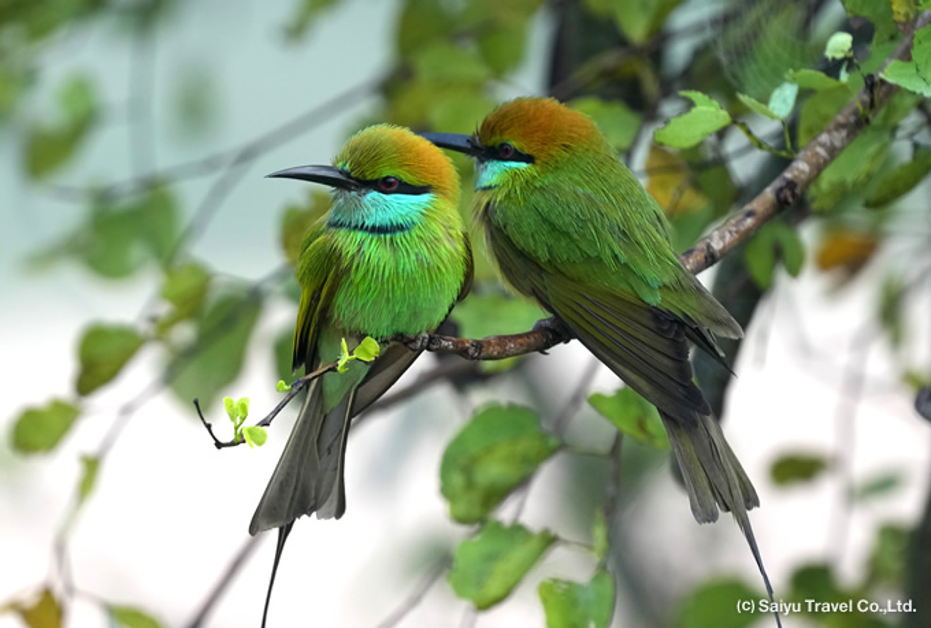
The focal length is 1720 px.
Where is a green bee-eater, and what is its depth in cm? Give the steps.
Location: (605, 275)
Opposite edges: (499, 107), (766, 579)
Size in the image = sqrt((766 - 499)^2 + (579 - 107)^2) = 542 px
True size ≈ 16.0 cm
Depth = focal length * true size / size in the image = 1720 * 16.0 / 542 = 50.8 cm
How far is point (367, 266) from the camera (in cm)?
45.9
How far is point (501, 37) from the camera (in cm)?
74.3
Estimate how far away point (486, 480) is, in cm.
56.2
